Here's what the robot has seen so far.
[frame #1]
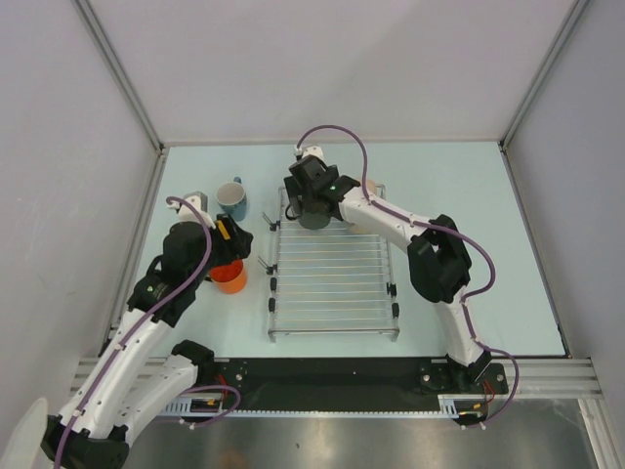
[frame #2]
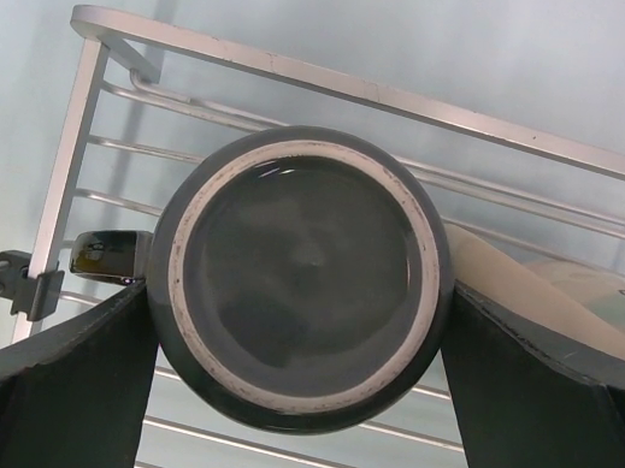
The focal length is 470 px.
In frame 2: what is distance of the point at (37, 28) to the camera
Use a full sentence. The distance from the camera to the point at (37, 28) comes out to 23.8 centimetres.
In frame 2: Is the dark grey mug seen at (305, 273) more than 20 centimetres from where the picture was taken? No
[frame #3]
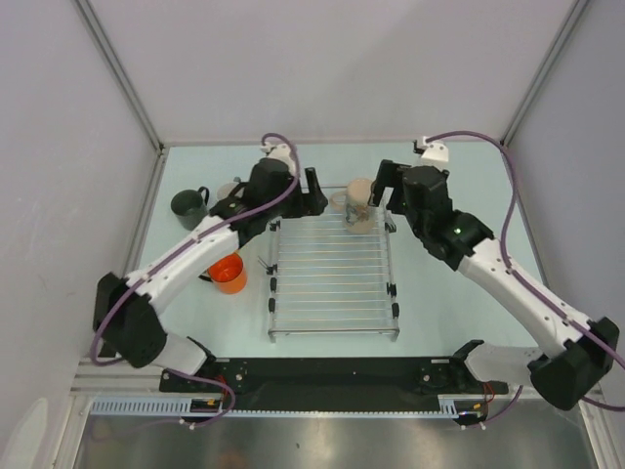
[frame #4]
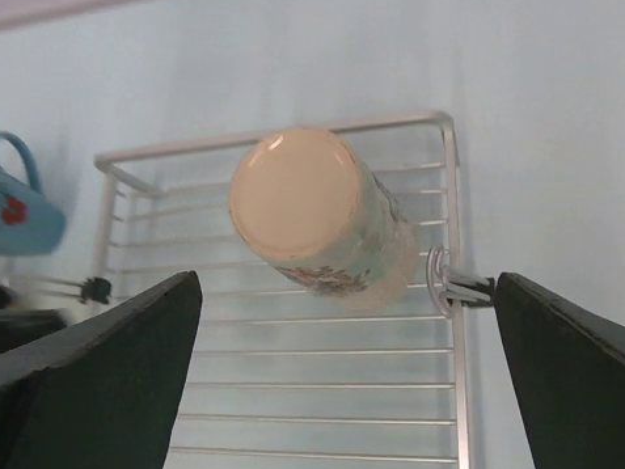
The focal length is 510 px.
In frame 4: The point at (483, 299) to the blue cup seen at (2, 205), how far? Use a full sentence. distance from the point at (483, 299) to the blue cup seen at (2, 205) is roughly 41.3 centimetres
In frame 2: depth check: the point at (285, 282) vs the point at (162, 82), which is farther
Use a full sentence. Of the point at (285, 282) and the point at (162, 82), the one farther from the camera is the point at (162, 82).
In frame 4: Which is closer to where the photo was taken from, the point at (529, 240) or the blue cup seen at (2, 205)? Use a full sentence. In the comparison between the point at (529, 240) and the blue cup seen at (2, 205), the closer to the camera is the point at (529, 240).
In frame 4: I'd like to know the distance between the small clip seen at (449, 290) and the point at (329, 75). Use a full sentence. The estimated distance from the point at (329, 75) to the small clip seen at (449, 290) is 28.1 centimetres.
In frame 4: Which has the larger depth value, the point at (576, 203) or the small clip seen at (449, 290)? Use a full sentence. Between the point at (576, 203) and the small clip seen at (449, 290), the more distant from the lens is the point at (576, 203).
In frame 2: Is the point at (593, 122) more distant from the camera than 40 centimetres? No
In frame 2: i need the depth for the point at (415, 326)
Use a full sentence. In camera coordinates, the point at (415, 326) has a depth of 12.0 centimetres.
